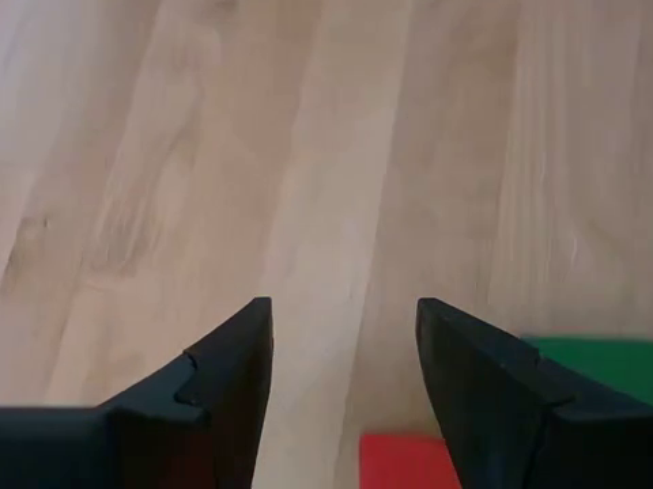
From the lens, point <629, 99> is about 0.184 meters away.
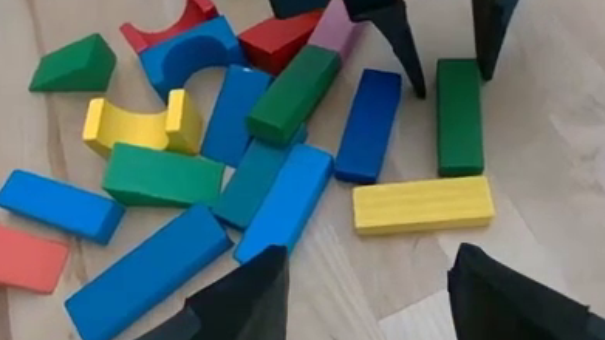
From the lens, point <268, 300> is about 0.080 meters away.
